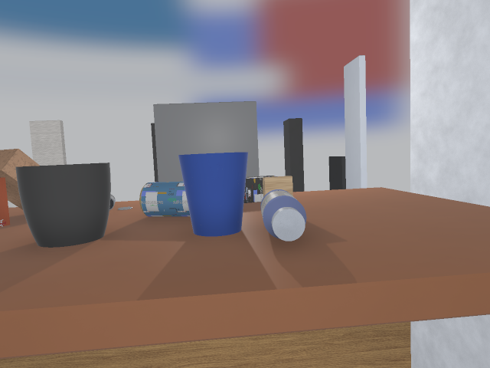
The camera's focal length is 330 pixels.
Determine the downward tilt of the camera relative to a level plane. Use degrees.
5
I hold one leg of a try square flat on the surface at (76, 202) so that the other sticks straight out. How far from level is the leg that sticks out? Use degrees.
7
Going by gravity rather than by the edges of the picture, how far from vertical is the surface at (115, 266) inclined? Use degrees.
90
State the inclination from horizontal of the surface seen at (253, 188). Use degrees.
90
